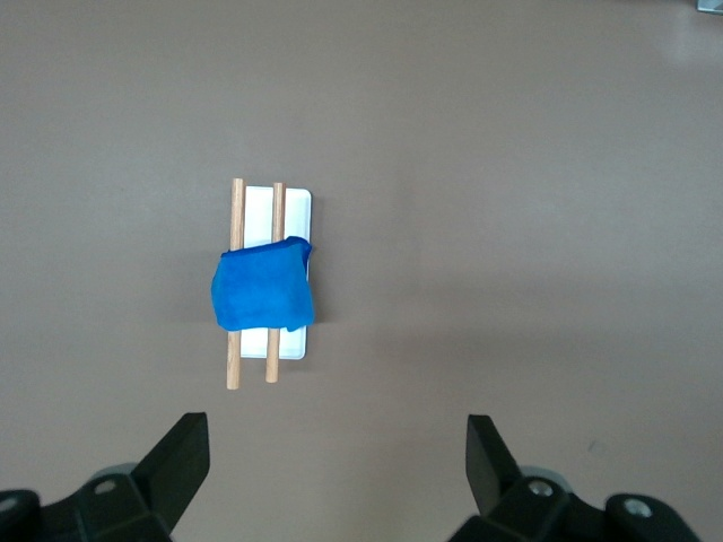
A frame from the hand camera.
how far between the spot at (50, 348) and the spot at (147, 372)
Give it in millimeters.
140 mm.
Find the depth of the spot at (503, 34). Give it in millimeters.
609 mm.
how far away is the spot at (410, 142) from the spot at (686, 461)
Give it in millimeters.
654 mm.
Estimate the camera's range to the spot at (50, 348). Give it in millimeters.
620 mm.
